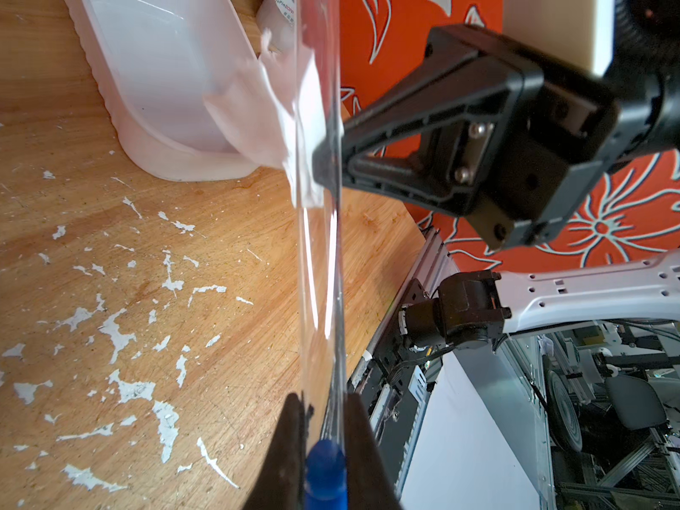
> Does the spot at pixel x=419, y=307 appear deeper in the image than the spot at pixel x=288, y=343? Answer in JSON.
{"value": true}
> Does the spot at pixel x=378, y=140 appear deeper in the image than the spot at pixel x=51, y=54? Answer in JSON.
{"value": false}
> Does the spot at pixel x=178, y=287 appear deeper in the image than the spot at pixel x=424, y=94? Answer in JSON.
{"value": true}
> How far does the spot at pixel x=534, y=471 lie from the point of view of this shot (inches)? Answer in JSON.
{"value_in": 24.4}
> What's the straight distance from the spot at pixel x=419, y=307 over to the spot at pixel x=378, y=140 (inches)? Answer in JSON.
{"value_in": 14.1}
